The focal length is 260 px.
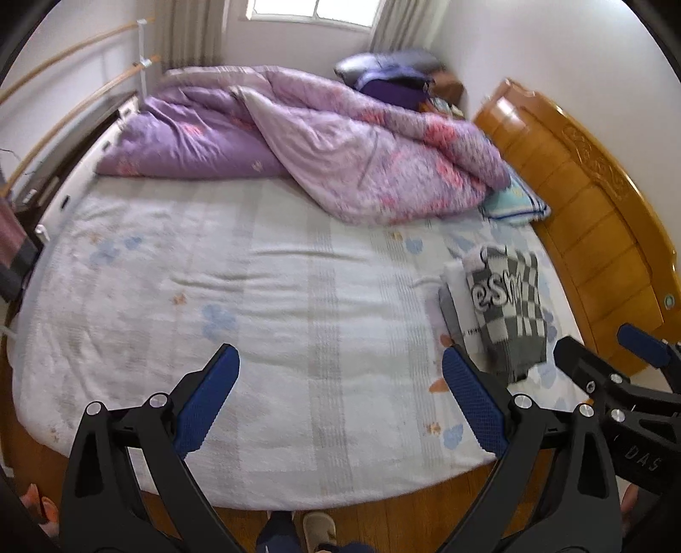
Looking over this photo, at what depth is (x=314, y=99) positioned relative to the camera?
0.916 metres

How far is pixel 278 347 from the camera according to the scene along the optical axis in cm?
49.3

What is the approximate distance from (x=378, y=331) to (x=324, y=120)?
2.201 feet

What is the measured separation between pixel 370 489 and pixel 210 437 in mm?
311

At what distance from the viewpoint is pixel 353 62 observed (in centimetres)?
178.6

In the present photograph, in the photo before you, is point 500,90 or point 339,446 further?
point 500,90

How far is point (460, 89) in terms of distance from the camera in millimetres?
1619

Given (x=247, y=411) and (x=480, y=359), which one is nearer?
(x=247, y=411)

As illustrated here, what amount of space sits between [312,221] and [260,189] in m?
0.193

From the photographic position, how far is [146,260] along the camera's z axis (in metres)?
0.511

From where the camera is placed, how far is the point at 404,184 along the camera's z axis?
721 millimetres

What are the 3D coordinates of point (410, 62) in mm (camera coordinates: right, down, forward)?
(604, -1832, 1668)

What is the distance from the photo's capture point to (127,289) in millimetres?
459

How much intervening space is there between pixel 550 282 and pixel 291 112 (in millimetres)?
1148

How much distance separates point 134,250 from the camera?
1.689 ft

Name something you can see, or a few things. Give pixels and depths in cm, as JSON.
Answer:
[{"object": "folded grey-and-white checked sweater", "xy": [509, 302], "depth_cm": 45.7}]

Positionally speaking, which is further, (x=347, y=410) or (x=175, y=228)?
(x=175, y=228)

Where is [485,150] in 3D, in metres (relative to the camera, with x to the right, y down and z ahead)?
(0.480, -0.410, 0.704)
